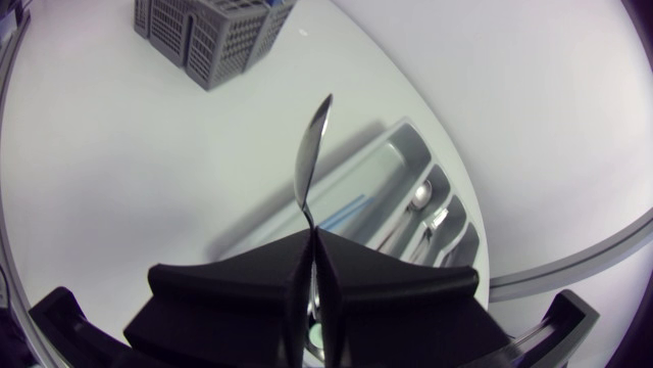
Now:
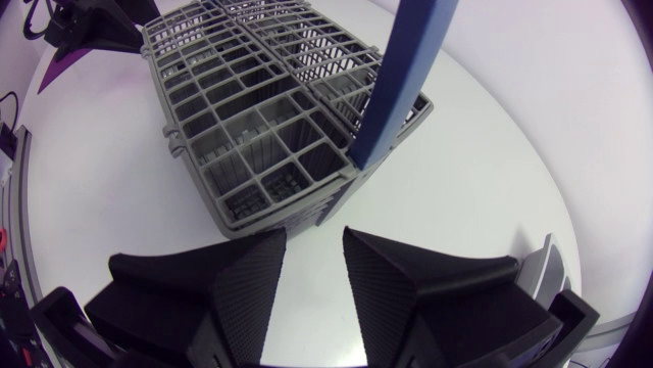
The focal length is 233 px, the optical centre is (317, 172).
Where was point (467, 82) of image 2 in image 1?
[358, 35]
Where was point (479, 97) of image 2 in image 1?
[364, 45]
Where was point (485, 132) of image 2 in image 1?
[358, 60]
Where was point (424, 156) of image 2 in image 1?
[291, 50]
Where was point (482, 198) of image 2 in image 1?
[337, 85]
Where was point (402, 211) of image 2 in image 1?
[262, 66]
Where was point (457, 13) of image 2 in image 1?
out of view
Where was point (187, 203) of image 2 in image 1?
[137, 42]
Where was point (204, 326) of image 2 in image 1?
on the gripper
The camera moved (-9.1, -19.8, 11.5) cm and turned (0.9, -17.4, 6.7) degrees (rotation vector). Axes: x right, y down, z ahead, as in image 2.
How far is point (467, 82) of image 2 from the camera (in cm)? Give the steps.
In image 1: (358, 35)
Lens distortion: too large to triangulate
Depth ≈ 39.5 cm
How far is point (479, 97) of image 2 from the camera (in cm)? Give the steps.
In image 1: (364, 45)
Lens distortion: too large to triangulate
Depth ≈ 37.9 cm
